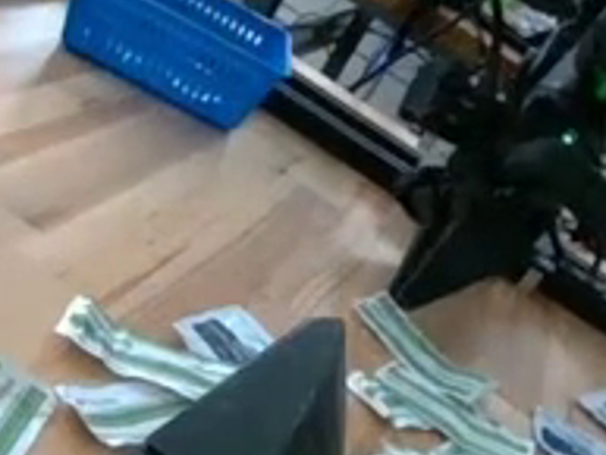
[request] At what distance from the camera does pixel column 189, row 280 appear?
[reply] 49.8 cm
[request] Estimate the distance between the camera and pixel column 224, row 120.
[reply] 67.8 cm
[request] the depth at pixel column 481, row 80?
[reply] 57.1 cm
[request] Compute the depth of pixel column 544, row 180 in camera coordinates.
[reply] 52.0 cm
[request] Depth check: which is nearer the camera, pixel column 98, row 381 or pixel column 152, row 183?
[reply] Pixel column 98, row 381
[request] Tell me the distance between the camera and pixel column 42, row 167.
[reply] 51.9 cm
[request] how far is pixel column 544, row 180 from pixel column 152, row 183 in real life
[reply] 21.1 cm
[request] Length of the straight line joining pixel column 189, row 280 and pixel column 98, row 381?
[reply] 10.8 cm
